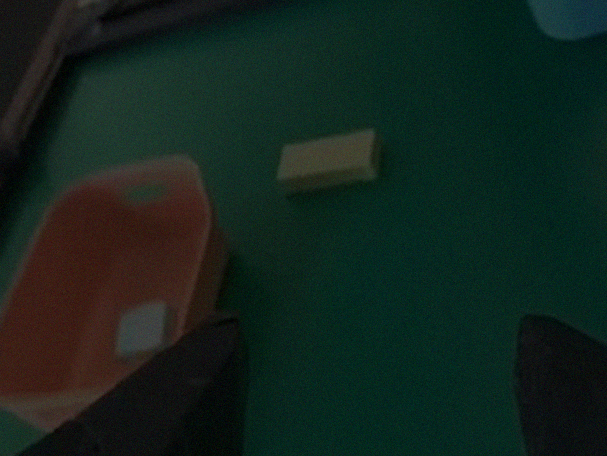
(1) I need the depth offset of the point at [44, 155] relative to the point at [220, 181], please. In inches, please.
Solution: 4.5
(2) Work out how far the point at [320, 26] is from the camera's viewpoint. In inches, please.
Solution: 24.9
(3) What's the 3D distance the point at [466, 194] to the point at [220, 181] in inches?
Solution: 6.9
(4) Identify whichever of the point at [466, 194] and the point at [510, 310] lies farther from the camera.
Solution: point at [466, 194]
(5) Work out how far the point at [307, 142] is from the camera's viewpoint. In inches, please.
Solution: 21.4
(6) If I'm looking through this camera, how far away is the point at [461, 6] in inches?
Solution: 22.7
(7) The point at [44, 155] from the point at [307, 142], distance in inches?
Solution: 9.6
